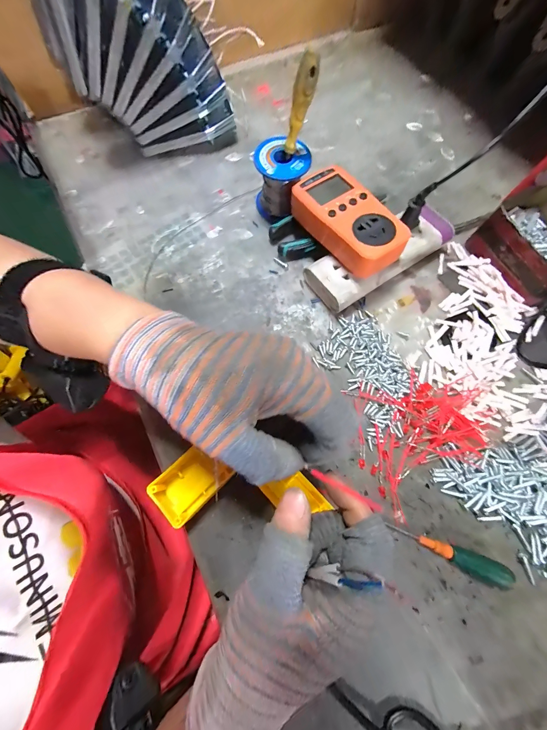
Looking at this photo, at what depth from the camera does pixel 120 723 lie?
0.18m

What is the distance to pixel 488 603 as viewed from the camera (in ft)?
0.75

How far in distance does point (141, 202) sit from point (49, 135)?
0.20m

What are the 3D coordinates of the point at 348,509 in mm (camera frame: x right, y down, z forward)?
(42, 81, 154)

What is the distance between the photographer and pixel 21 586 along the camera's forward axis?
0.539ft

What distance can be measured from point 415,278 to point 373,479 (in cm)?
23.4

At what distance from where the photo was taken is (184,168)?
384 mm

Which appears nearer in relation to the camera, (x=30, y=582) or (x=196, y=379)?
(x=196, y=379)

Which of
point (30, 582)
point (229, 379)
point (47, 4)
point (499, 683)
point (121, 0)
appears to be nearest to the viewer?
point (229, 379)

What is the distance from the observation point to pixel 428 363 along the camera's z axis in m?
0.29

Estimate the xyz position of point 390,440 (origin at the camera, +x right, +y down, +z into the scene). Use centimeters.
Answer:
(11.3, 7.3, 26.6)

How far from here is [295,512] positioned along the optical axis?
14.7 cm

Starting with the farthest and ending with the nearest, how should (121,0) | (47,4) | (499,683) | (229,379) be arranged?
(47,4) > (121,0) > (499,683) > (229,379)

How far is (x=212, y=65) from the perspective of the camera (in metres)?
0.32

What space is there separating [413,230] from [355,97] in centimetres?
27.6

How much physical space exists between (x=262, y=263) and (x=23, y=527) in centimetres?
31.1

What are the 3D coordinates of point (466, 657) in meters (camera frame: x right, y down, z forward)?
(0.150, 0.228, 0.215)

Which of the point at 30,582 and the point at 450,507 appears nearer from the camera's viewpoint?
the point at 30,582

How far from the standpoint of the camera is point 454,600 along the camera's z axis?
0.752ft

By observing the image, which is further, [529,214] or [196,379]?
[529,214]

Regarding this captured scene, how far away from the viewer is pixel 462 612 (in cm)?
22.7

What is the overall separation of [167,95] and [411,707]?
2.080ft

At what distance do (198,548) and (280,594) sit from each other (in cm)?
12.7
